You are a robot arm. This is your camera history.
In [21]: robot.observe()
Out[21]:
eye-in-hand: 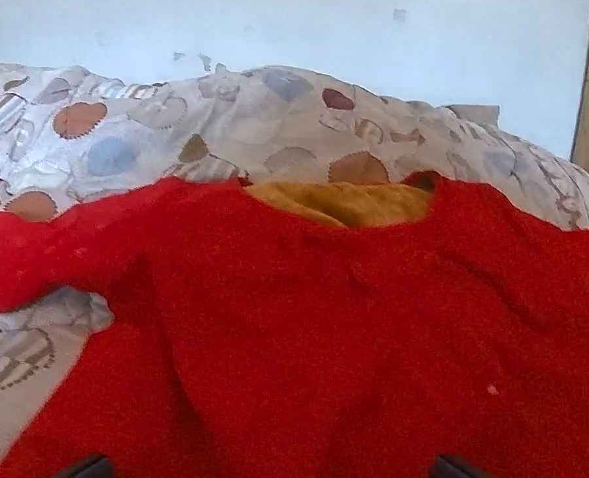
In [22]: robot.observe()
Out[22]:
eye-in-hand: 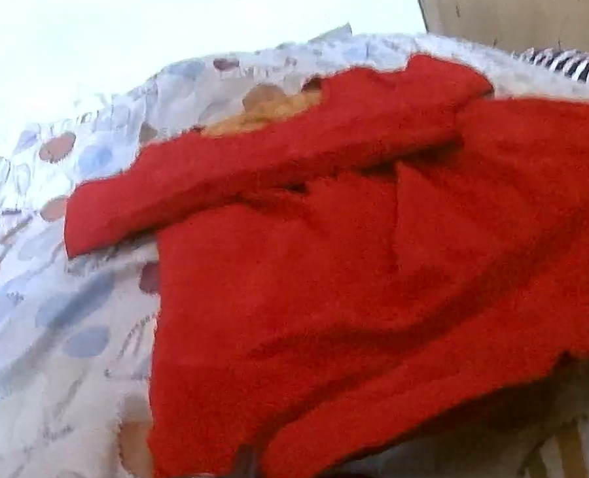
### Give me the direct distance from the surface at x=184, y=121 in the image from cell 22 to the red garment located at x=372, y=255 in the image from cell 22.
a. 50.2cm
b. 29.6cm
a.

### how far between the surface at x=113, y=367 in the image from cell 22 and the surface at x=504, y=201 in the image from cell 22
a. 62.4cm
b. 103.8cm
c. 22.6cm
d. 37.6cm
c.

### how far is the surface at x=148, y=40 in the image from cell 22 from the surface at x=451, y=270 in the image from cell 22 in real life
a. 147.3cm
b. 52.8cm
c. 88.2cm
a.

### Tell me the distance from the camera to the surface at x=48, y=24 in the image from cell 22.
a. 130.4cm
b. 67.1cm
a.

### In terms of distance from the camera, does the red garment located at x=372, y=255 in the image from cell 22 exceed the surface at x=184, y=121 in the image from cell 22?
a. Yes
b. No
b.

